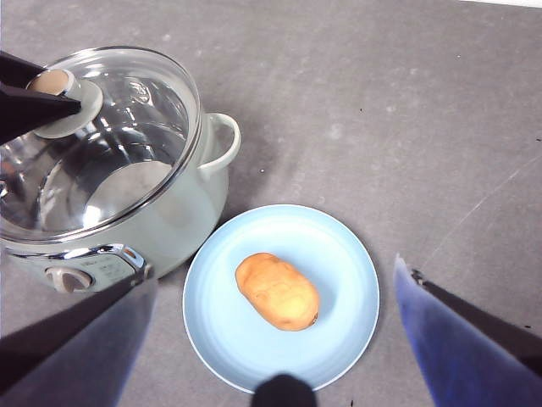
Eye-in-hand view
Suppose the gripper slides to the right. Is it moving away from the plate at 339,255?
No.

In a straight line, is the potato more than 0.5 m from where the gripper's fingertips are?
No.

